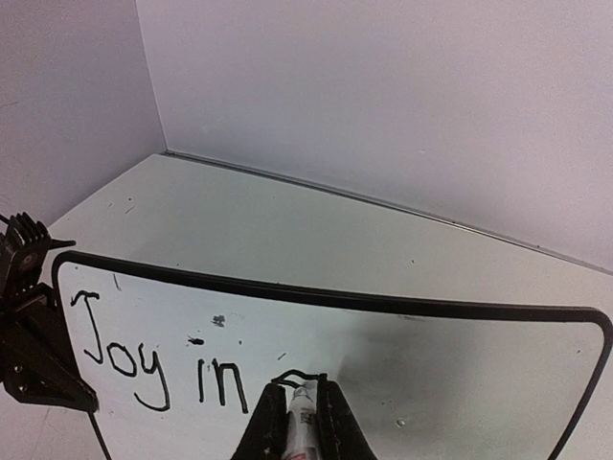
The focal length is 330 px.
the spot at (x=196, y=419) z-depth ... 150 millimeters.
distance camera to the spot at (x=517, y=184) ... 413 millimeters.
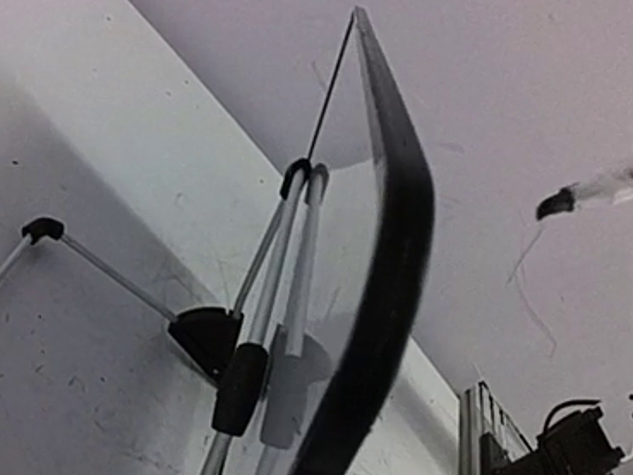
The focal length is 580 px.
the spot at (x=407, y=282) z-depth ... 59 millimeters.
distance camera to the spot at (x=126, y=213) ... 392 millimeters.
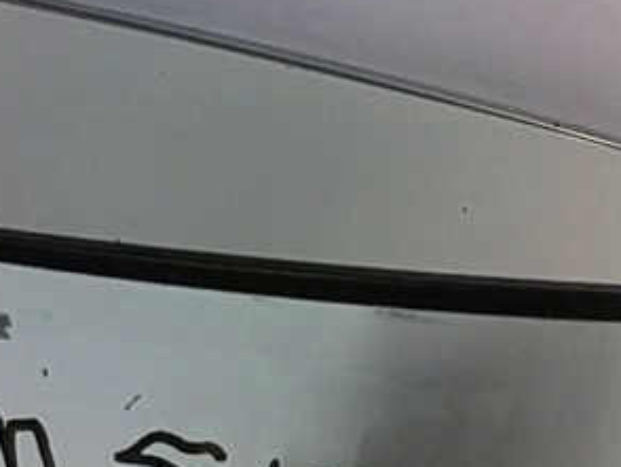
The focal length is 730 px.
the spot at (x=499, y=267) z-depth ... 406 millimeters.
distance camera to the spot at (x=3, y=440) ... 142 millimeters.
